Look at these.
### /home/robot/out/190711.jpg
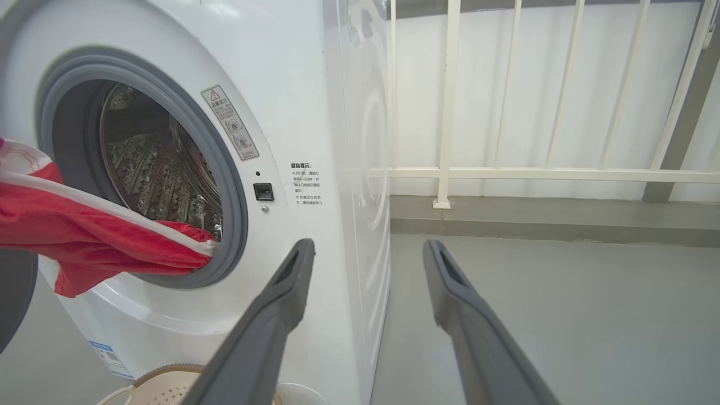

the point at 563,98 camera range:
92.7 cm
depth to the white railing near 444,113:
96.3 cm
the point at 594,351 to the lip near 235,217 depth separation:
24.0 cm
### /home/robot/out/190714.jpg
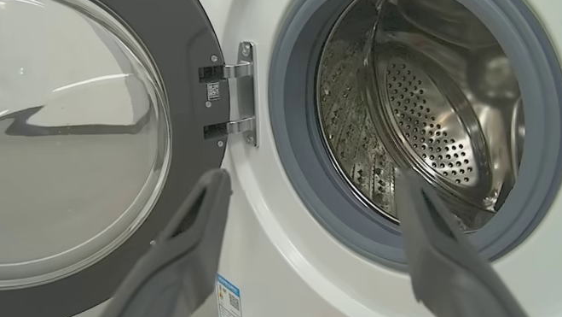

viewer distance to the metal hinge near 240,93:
53.8 cm
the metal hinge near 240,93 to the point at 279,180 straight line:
12.6 cm
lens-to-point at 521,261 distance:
36.8 cm
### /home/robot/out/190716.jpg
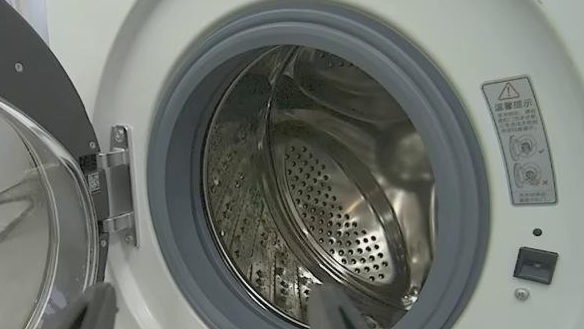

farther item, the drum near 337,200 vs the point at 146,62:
The drum near 337,200
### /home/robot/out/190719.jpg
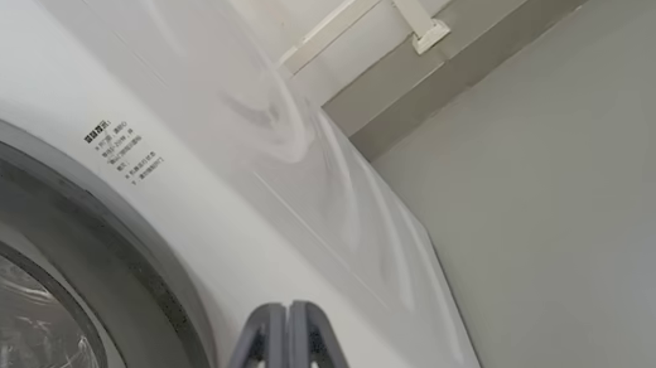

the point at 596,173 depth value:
80.9 cm
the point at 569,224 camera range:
78.0 cm
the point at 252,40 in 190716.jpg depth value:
41.4 cm
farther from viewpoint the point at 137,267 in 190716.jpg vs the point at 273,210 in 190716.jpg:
The point at 273,210 in 190716.jpg
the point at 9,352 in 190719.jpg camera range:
53.3 cm
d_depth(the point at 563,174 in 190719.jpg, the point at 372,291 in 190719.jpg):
34.0 cm
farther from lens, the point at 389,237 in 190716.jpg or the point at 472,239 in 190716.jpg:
The point at 389,237 in 190716.jpg
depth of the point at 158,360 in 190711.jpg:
49.7 cm
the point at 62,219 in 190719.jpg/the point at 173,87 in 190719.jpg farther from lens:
The point at 173,87 in 190719.jpg
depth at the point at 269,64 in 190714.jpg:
50.9 cm
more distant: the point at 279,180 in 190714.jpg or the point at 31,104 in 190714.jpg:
The point at 279,180 in 190714.jpg
